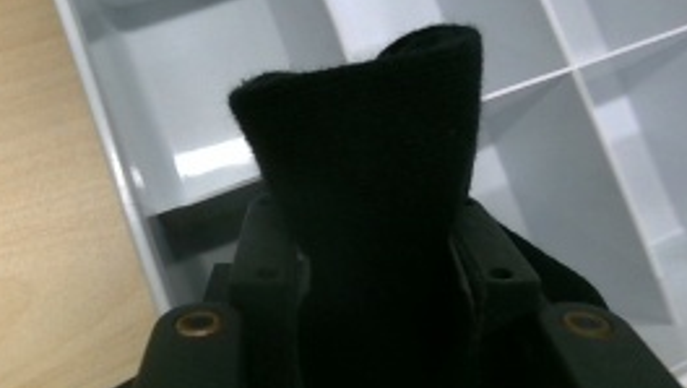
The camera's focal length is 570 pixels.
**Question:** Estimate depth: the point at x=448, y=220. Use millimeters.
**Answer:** Around 88 millimeters.

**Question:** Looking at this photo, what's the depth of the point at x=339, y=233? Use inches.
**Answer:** Around 3.3 inches.

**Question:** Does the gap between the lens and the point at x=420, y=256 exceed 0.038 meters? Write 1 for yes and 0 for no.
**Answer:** 1

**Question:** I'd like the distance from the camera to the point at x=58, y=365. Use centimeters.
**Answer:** Around 17.3 centimeters.

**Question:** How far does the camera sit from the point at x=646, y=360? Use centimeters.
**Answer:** Around 6.4 centimeters.

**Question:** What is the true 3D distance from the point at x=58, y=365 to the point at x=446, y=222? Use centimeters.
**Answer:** Around 14.5 centimeters.

